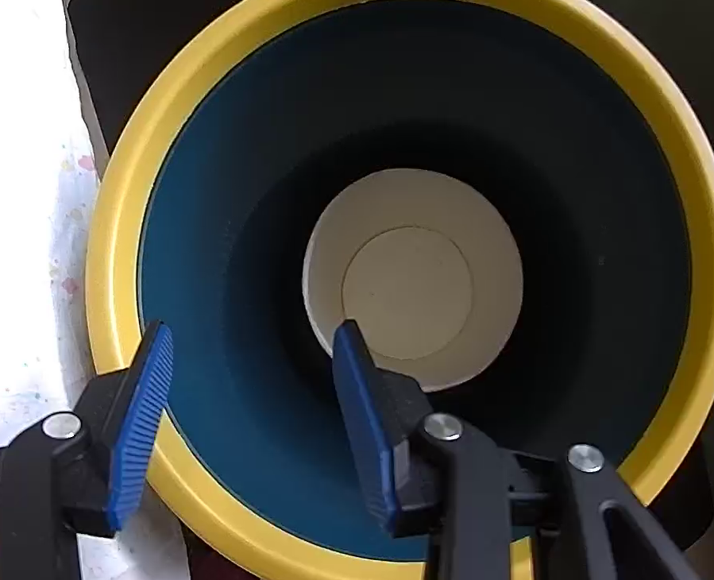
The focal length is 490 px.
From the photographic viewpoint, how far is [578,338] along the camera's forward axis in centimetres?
20.0

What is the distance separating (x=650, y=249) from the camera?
166mm

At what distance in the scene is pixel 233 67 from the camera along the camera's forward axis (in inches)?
6.14

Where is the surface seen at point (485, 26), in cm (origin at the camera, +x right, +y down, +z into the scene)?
(5.4, -9.6, 16.3)

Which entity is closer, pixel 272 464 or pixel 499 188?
pixel 272 464

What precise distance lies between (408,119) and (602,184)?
9.2 cm

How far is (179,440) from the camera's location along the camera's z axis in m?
0.139

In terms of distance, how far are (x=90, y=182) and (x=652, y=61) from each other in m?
0.228

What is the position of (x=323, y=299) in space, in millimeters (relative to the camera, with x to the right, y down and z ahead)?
(-17, 5, 258)

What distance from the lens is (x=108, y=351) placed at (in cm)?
13.6

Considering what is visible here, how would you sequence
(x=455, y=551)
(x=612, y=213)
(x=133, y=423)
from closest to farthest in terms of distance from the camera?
(x=455, y=551)
(x=133, y=423)
(x=612, y=213)

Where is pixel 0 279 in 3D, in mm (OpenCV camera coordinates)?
(-105, 0, 118)

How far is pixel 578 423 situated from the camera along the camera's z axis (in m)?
0.179

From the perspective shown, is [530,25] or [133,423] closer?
[133,423]

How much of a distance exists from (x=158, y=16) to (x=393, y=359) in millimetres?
923

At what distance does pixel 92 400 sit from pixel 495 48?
0.588 ft

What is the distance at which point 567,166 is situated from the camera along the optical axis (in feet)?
0.630

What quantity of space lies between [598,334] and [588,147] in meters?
0.076

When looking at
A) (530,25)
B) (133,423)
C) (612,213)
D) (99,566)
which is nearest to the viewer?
(133,423)

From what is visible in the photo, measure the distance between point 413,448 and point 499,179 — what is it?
0.171m

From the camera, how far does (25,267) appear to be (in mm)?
130

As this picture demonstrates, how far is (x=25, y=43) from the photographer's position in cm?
14.7

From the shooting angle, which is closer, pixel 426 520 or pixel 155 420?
pixel 426 520
